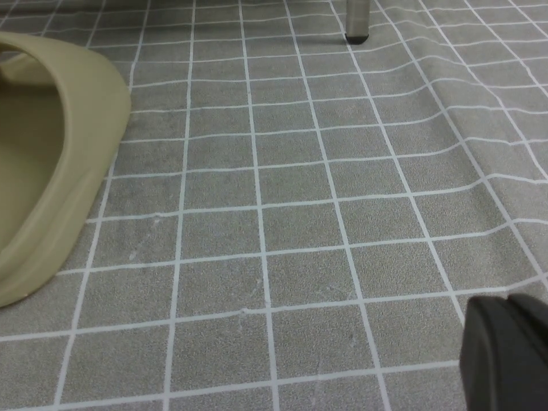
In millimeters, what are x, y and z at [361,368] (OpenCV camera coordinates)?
(42, 78, 246)

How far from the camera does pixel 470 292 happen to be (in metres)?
0.28

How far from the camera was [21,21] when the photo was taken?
1.799ft

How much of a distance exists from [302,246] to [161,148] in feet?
0.46

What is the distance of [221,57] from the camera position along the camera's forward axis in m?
0.48

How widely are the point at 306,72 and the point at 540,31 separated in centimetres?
23.5

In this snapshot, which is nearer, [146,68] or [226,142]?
[226,142]

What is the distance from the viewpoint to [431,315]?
0.27m

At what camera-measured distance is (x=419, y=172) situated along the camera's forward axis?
13.74 inches

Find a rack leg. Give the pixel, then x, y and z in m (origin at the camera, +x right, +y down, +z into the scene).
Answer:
(357, 22), at (0.078, -0.170, 0.482)

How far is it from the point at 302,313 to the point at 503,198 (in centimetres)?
15.5

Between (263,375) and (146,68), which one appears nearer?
(263,375)

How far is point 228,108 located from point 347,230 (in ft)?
0.53

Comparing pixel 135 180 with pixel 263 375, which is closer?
pixel 263 375

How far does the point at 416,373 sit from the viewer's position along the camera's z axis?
0.797 ft

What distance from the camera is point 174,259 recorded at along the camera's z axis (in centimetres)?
30.1

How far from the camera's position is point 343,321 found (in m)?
0.27

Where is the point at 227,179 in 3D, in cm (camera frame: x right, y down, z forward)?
(-3.2, -1.8, 35.2)
